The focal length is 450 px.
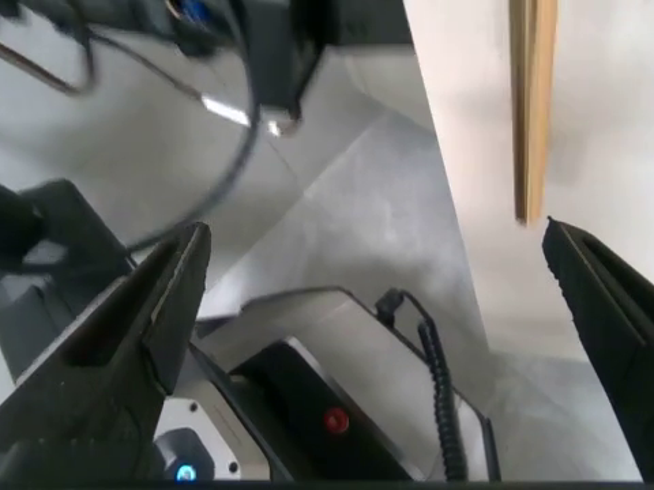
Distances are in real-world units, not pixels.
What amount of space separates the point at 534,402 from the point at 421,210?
0.394m

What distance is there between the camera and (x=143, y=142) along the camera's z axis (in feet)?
2.374

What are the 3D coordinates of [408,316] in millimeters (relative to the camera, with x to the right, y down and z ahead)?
(147, 130, 797)

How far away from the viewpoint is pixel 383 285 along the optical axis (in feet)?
2.774

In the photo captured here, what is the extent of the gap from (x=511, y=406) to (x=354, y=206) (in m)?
0.477

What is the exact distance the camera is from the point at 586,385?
646 millimetres

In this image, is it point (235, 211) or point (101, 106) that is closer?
point (101, 106)

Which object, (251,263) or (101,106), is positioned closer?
(101,106)

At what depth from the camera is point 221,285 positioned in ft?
3.330

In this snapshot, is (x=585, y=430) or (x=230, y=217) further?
(x=230, y=217)

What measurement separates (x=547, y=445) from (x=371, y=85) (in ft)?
2.219

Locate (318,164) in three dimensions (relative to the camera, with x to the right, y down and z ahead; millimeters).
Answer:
(-18, -174, 957)

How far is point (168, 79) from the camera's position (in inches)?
26.94

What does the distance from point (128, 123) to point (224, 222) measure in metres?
0.284

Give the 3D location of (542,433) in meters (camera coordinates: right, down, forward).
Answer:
(0.325, 0.284, 0.648)

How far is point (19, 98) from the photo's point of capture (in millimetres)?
599

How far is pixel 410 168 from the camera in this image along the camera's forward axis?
2.970ft

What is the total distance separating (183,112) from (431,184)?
475 millimetres

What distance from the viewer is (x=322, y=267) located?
3.000 feet

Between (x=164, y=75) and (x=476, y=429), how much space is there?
0.650m

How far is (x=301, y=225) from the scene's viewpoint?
38.09 inches
